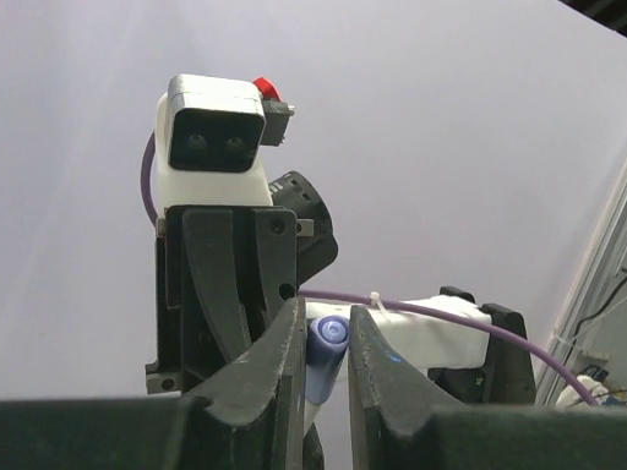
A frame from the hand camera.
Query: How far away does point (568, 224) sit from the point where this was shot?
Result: roughly 74.9 centimetres
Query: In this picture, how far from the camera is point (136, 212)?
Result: roughly 74.2 centimetres
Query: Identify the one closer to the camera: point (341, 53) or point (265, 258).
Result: point (265, 258)
